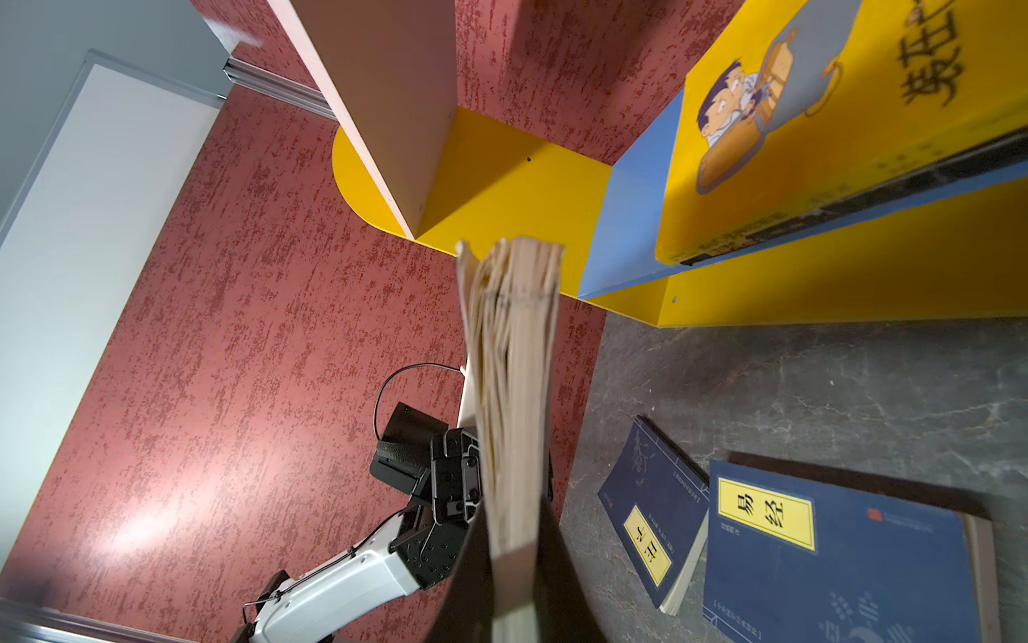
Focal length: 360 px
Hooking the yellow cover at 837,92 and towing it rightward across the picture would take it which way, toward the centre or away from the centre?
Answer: Away from the centre
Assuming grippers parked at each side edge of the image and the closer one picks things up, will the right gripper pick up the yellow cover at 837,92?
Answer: Yes
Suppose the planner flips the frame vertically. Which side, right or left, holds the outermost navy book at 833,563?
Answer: Right
